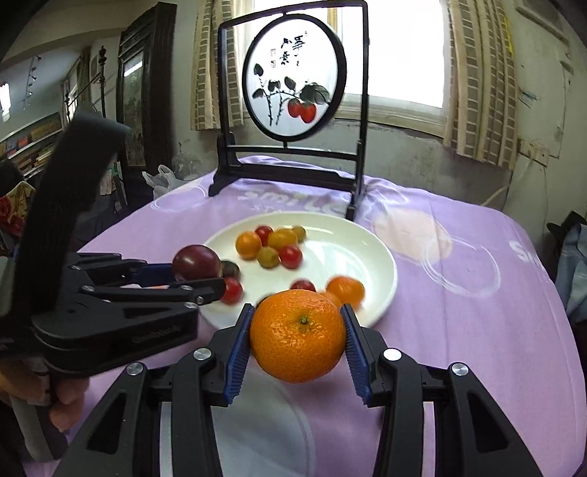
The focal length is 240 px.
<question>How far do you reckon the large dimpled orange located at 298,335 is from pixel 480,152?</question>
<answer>It's about 93 cm.</answer>
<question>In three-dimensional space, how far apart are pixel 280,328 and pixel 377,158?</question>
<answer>That's roughly 108 cm.</answer>
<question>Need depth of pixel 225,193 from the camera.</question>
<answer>Somewhere near 55 cm.</answer>
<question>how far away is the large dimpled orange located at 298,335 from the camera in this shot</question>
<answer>About 9 cm.</answer>
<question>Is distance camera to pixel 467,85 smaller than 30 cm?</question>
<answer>No</answer>
